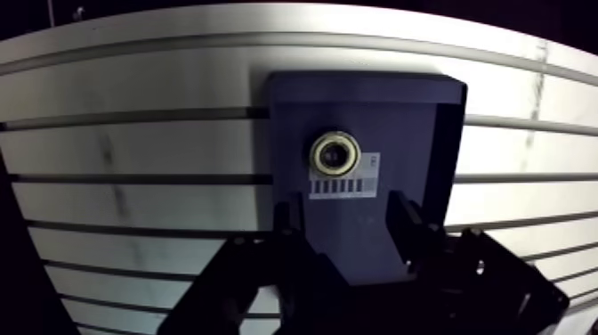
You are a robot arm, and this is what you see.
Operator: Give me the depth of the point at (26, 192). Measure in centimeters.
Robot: 25.1 cm.
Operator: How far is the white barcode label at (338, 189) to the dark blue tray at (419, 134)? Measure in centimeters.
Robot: 7.1 cm.
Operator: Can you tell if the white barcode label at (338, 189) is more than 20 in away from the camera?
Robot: No.
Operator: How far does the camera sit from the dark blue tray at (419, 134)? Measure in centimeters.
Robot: 22.9 cm.
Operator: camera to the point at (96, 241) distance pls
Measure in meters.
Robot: 0.272 m.
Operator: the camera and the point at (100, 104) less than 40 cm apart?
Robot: Yes.
